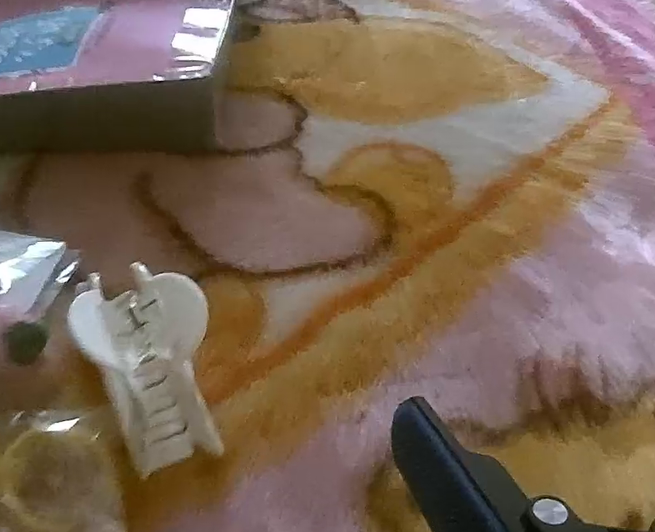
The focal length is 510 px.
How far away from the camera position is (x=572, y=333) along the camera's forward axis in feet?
0.63

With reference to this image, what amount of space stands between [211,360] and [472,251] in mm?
116

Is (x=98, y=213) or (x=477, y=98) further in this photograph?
(x=477, y=98)

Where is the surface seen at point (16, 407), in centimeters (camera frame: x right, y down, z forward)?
(-9.5, 4.6, 13.5)

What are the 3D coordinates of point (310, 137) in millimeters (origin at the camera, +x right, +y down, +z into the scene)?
(-7, -62, 245)

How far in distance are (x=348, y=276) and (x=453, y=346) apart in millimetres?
49

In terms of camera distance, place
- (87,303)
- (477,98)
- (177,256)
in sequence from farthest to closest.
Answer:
(477,98)
(177,256)
(87,303)

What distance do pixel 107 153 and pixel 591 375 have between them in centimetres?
23.8

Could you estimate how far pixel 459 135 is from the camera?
0.26 meters

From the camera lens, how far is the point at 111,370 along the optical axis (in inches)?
5.08

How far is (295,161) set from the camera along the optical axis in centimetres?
23.4

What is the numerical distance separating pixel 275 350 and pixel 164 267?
56 mm

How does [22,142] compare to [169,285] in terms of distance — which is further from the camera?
[22,142]

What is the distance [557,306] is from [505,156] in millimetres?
86

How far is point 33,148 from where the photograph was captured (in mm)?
220

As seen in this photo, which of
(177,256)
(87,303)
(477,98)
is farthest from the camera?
(477,98)

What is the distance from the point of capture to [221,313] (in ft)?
0.60

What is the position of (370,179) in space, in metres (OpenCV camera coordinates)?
(0.020, -0.038, 0.230)

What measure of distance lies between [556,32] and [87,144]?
34.6 cm

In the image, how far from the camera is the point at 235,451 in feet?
0.50

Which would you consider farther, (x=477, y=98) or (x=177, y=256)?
(x=477, y=98)

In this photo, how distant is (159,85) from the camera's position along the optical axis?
0.20 m

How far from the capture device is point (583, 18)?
1.202 feet
